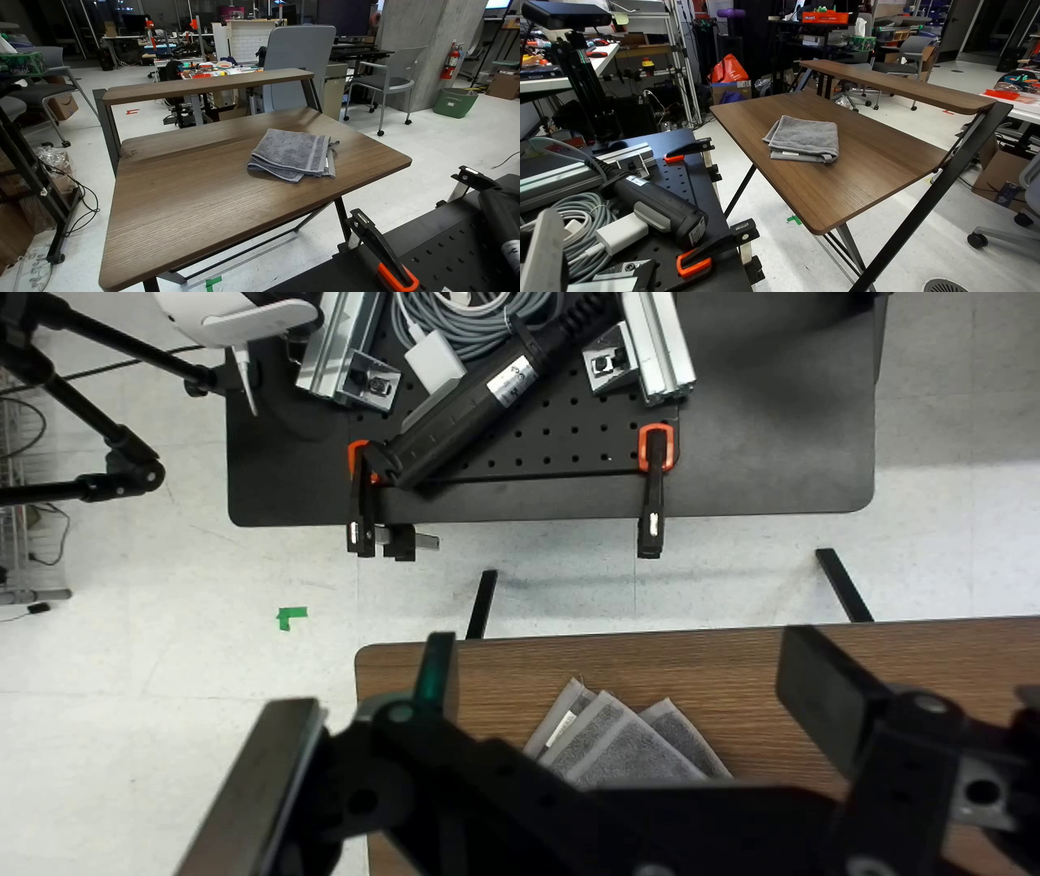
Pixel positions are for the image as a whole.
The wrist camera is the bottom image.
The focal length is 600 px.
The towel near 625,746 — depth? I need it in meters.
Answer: 0.510 meters
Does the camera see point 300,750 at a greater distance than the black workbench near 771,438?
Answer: no
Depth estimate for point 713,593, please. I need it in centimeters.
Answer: 119.9 centimeters
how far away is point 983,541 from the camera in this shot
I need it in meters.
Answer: 1.107 meters
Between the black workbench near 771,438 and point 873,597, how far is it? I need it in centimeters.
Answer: 79.0 centimeters
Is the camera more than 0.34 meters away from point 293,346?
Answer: yes
